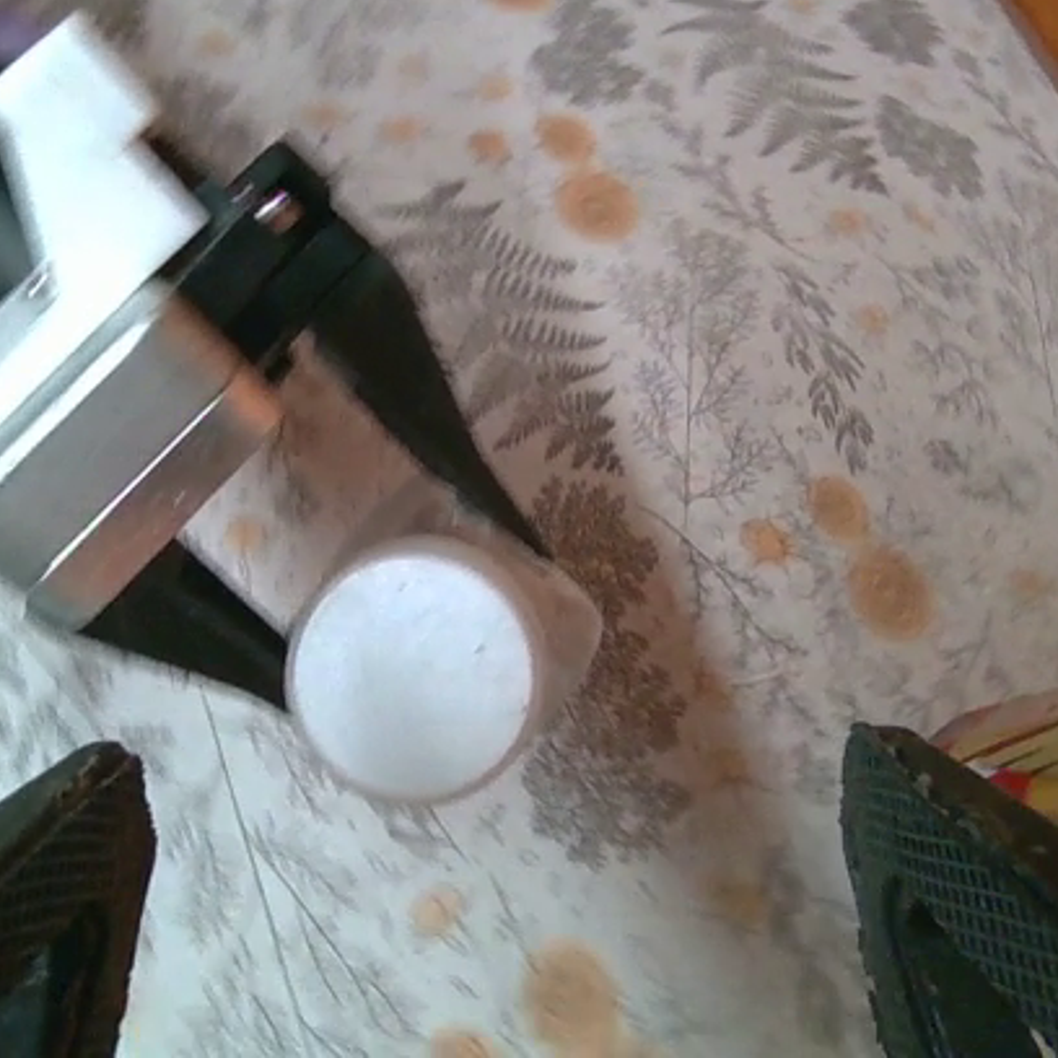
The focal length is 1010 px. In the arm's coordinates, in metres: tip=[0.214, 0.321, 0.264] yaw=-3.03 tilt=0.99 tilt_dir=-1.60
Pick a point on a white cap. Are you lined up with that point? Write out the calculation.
White cap: pixel (416, 644)
Where the gripper would land if lowered straight down: (325, 938)
Error right in the image ≈ -0.002 m
Error up in the image ≈ 0.027 m
Image right, in the arm's axes = (cos(yaw), sin(yaw)) = (cos(-3.03), sin(-3.03)) = (-0.994, -0.111)
Image up, in the arm's axes = (-sin(yaw), cos(yaw)) = (0.111, -0.994)
Move = error right × image right + error up × image up = -0.002 × (-0.994, -0.111) + 0.027 × (0.111, -0.994) = (0.005, -0.027) m
Goal = tip + move = (0.214, 0.321) + (0.005, -0.027) = (0.219, 0.294) m
Length of the move = √(0.005² + (-0.027)²) = 0.027 m
Lined up (within 0.02 m)? 0.027 ≥ 0.02, so no
